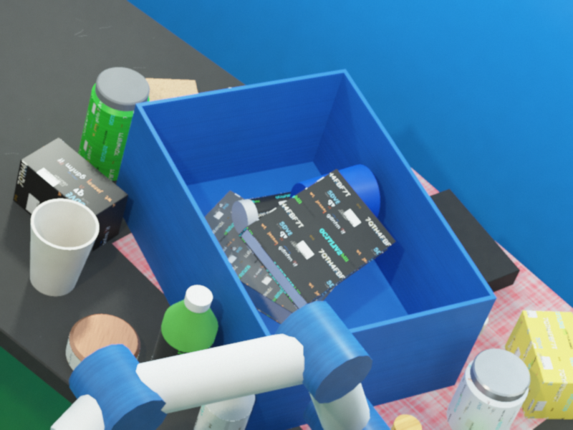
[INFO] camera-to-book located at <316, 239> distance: 7.5 feet
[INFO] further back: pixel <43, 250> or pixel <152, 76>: Pixel <152, 76>
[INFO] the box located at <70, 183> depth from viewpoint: 7.6 feet
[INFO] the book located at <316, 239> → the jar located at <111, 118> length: 1.0 feet
